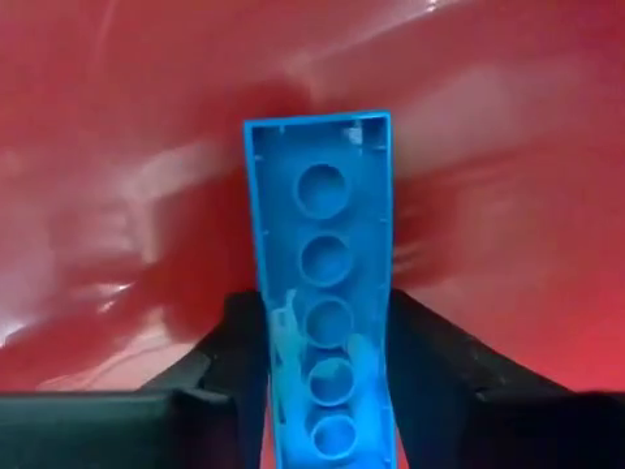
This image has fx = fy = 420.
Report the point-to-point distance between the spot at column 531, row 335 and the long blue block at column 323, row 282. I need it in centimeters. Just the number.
6.3
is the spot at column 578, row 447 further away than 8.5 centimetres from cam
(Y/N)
N
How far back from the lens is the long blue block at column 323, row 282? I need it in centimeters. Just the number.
9.2
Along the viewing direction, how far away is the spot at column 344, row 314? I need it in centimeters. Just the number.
9.5
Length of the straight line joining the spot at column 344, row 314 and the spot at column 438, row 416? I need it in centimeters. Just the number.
3.1
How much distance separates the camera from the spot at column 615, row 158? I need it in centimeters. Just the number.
10.5
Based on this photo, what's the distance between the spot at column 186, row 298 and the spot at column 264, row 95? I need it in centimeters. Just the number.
5.0
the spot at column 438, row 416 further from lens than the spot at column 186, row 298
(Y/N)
N
